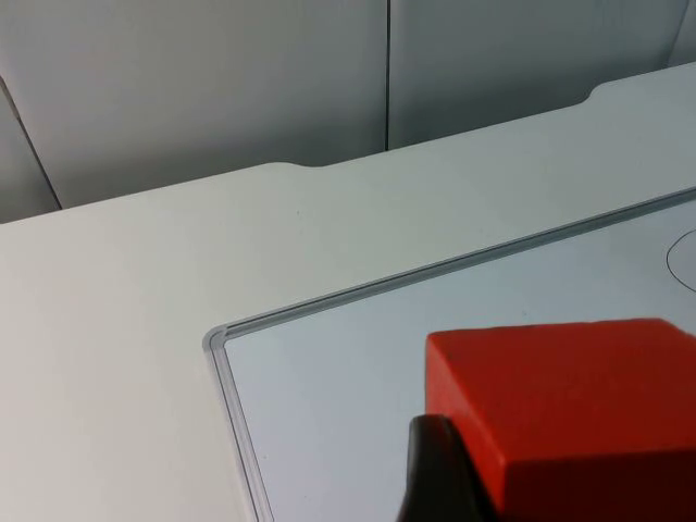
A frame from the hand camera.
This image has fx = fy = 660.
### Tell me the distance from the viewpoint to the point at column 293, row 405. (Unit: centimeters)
About 53.1 centimeters from the camera.

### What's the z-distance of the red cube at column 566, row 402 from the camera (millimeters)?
Estimated at 102 millimeters.

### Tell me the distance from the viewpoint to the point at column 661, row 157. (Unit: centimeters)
The depth is 74.4 centimeters.

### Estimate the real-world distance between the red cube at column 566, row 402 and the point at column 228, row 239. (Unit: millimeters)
That's roughly 594 millimeters.

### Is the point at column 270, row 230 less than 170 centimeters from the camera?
Yep

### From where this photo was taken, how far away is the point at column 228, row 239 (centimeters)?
Somewhere near 67.2 centimeters.

